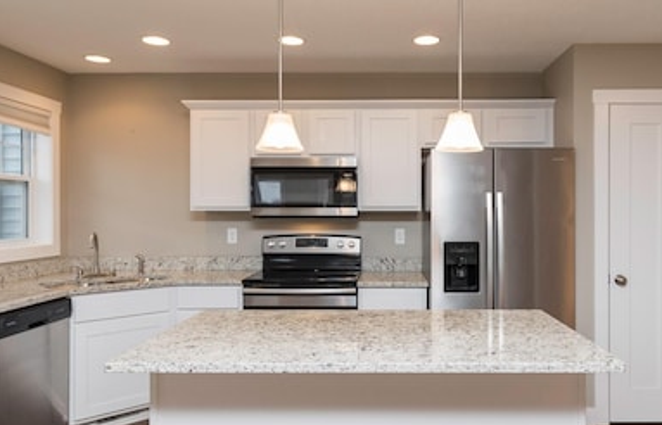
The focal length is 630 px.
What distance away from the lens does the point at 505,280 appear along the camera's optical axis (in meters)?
3.92

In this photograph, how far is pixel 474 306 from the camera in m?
3.97

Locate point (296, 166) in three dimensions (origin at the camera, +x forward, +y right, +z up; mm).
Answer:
(4480, -231, 312)

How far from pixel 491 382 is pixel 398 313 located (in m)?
0.71

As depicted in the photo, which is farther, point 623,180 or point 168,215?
point 168,215

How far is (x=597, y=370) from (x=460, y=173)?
2.43 metres

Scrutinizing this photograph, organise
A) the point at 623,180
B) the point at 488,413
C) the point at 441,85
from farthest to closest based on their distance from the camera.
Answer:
the point at 441,85 → the point at 623,180 → the point at 488,413

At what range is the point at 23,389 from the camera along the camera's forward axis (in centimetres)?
332

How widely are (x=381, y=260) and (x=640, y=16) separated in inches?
94.2

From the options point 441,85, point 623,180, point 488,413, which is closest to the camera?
point 488,413

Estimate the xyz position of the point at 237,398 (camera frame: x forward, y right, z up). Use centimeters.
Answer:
(210, -31, -62)

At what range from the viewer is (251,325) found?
240 centimetres

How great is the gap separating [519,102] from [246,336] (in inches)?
119

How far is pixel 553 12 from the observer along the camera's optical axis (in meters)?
3.40

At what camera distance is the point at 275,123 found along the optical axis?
2.43m

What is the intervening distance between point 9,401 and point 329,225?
96.2 inches

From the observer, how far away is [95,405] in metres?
3.90

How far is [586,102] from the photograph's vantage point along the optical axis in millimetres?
3943

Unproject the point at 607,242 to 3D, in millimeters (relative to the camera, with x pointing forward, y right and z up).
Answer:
(3886, 1752, -190)

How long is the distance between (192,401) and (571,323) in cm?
265

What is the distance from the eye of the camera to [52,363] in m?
3.60

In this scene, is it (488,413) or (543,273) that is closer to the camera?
(488,413)

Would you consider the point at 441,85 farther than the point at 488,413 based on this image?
Yes
